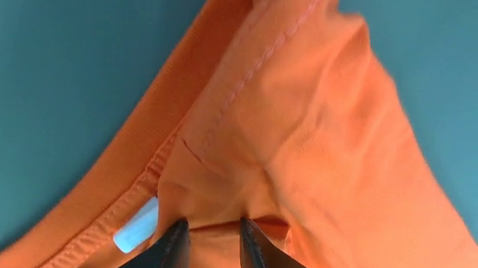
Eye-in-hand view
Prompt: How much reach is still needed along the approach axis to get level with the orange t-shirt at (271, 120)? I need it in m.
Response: approx. 0.019 metres

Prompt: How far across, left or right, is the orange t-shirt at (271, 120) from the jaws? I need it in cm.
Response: right 2.2 centimetres

